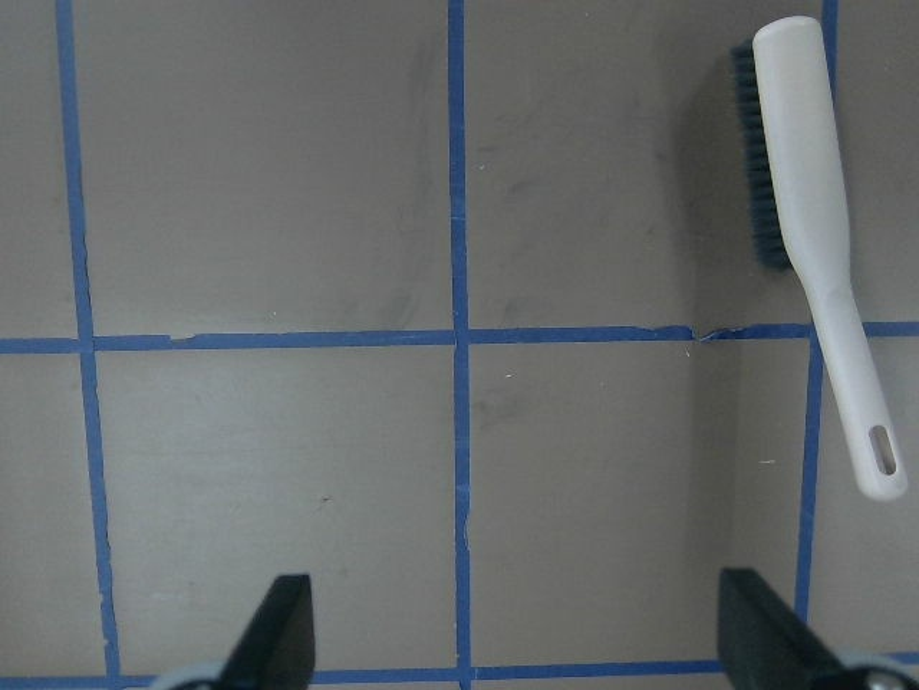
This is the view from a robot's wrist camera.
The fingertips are 285 mm off the tabletop.
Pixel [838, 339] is 69 mm above the tabletop.
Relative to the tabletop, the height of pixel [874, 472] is 89 mm.
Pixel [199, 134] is 0 mm above the tabletop.
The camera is 435 mm above the tabletop.
